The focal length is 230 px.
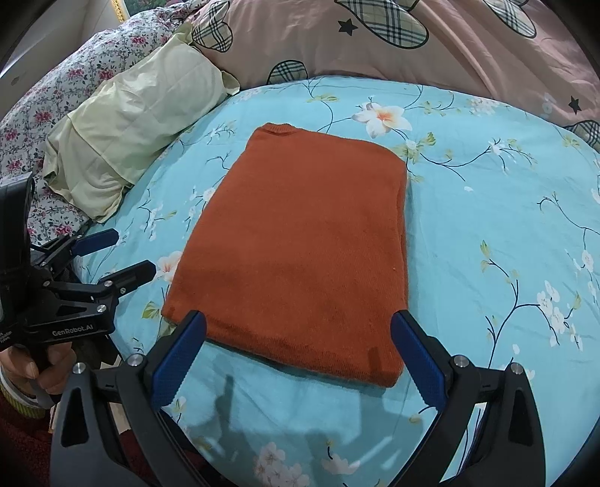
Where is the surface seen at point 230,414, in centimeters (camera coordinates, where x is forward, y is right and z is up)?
(16.1, -6.1, -15.1)

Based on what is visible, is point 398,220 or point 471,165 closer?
point 398,220

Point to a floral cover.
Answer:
(45, 105)

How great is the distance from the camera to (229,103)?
0.548 m

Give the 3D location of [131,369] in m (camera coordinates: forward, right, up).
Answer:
(0.058, -0.059, -0.044)

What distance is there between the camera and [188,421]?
15.9cm

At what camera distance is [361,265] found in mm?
182

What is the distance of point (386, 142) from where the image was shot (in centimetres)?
31.8

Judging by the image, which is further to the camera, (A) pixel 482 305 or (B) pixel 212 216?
(B) pixel 212 216

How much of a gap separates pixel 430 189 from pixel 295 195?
0.562 ft

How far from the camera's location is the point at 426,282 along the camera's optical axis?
18.3cm

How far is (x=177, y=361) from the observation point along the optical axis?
7.9 cm

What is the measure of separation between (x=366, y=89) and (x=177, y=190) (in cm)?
43.9

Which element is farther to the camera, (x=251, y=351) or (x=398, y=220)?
(x=398, y=220)

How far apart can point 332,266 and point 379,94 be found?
1.329 feet

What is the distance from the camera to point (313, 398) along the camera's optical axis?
6.08 inches

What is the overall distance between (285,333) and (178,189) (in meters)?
0.359

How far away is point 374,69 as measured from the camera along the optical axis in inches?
15.24
